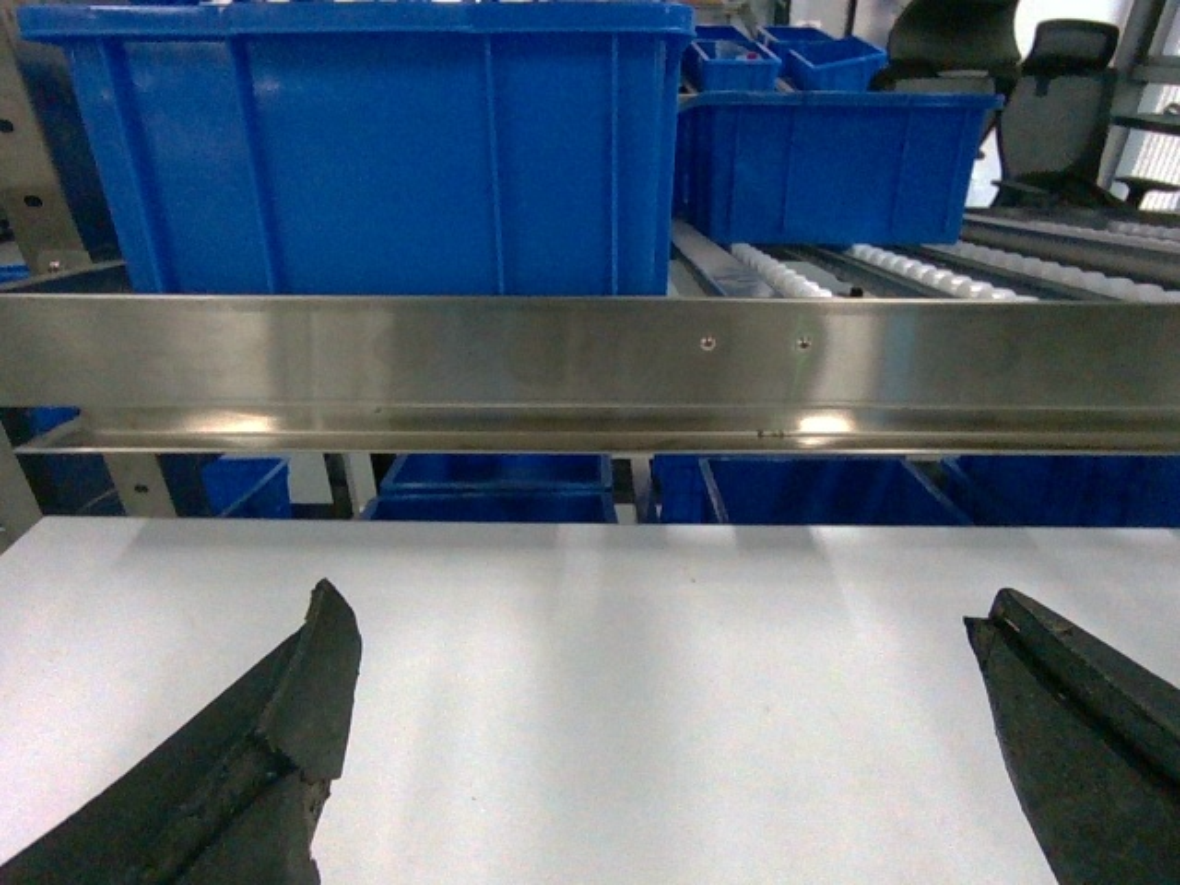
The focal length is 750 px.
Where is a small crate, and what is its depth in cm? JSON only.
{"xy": [461, 506], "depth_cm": 109.0}
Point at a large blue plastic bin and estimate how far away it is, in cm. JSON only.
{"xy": [402, 148], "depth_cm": 41.2}
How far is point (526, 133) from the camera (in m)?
0.408
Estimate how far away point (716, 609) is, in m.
0.475
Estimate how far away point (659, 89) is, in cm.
40.2
